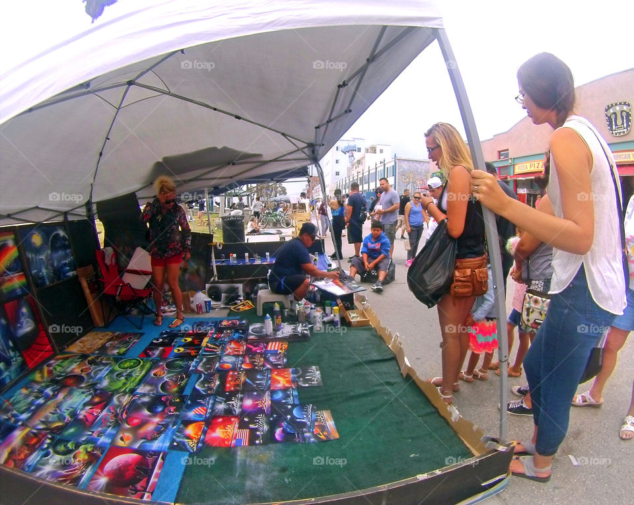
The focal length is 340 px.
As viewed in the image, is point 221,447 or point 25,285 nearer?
point 221,447

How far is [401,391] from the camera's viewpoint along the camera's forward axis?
2.83 m

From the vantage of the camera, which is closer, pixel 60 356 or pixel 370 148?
pixel 60 356

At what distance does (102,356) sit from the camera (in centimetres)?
360

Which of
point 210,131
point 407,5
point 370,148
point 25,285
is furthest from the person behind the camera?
point 370,148

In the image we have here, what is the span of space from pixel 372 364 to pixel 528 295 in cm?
148

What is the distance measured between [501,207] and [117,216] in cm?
515

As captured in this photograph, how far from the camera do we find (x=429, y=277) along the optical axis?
2.30 meters

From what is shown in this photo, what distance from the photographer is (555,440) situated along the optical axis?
182cm

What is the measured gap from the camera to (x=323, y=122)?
4.83m

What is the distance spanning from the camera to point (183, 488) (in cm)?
197

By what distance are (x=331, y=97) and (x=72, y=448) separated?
4.07m

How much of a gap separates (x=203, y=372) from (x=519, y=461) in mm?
2593

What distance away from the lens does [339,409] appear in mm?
2670

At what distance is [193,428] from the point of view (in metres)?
2.48

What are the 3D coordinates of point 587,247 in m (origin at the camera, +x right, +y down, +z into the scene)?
(1.11, -0.02, 1.39)

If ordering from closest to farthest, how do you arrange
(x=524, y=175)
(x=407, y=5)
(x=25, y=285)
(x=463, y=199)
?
(x=407, y=5) → (x=463, y=199) → (x=25, y=285) → (x=524, y=175)

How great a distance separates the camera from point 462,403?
2.79 m

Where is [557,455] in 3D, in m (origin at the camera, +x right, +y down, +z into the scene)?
(1.58, 1.34, 2.23)

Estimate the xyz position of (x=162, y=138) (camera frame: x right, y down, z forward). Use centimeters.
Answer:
(-220, -161, 482)

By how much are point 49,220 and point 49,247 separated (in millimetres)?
682

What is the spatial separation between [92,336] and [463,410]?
4.15 metres

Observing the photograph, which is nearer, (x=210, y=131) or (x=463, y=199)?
(x=463, y=199)
